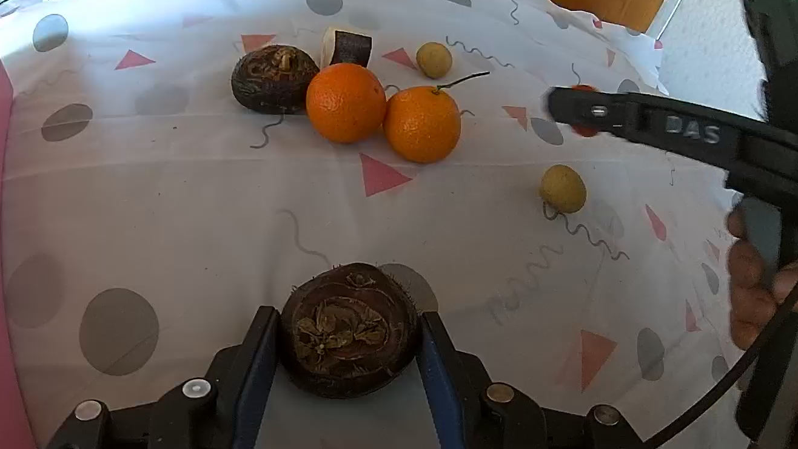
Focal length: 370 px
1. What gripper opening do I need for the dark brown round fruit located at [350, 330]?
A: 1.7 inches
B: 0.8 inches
A
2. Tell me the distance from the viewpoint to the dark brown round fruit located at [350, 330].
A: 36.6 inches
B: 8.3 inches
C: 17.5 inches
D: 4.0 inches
D
